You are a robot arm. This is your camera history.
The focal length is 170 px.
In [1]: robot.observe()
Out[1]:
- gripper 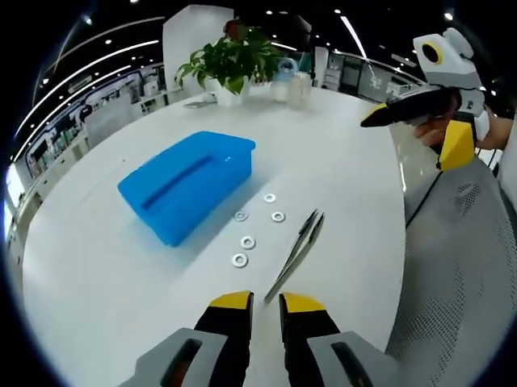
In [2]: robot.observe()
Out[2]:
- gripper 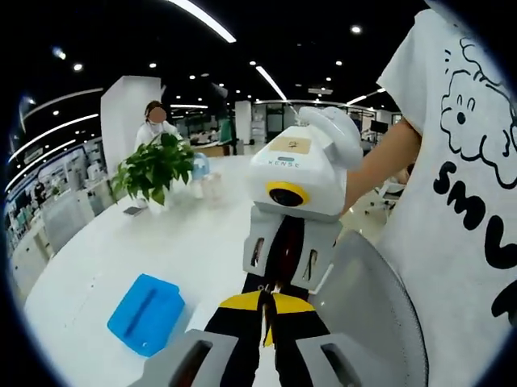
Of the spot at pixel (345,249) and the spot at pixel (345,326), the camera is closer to the spot at pixel (345,326).
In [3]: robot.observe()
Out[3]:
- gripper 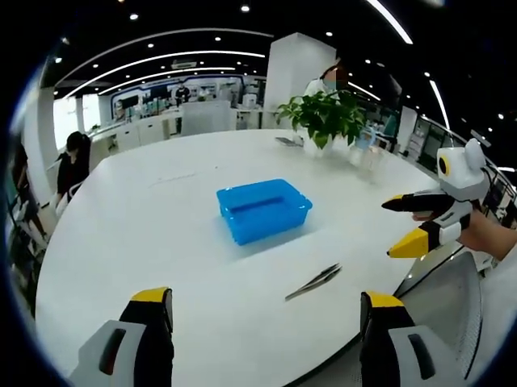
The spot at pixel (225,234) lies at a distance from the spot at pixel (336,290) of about 22.9 cm.
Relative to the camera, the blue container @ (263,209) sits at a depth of 39.4 cm.
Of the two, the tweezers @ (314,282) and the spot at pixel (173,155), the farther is the spot at pixel (173,155).
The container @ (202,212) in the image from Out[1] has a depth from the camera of 18.8 cm.
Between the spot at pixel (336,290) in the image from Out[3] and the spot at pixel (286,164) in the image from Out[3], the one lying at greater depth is the spot at pixel (286,164) in the image from Out[3].
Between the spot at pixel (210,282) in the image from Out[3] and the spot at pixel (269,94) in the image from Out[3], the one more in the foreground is the spot at pixel (210,282) in the image from Out[3].
